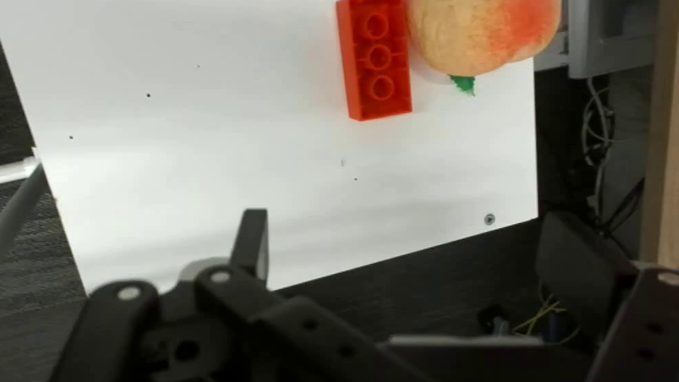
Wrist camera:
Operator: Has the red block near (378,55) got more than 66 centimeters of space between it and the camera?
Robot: no
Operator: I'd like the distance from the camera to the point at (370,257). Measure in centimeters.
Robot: 32.8
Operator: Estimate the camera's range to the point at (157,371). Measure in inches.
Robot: 4.2
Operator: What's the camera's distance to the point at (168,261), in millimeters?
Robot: 285
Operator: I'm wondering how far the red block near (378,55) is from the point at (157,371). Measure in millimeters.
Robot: 216
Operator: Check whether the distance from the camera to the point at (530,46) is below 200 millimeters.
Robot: no
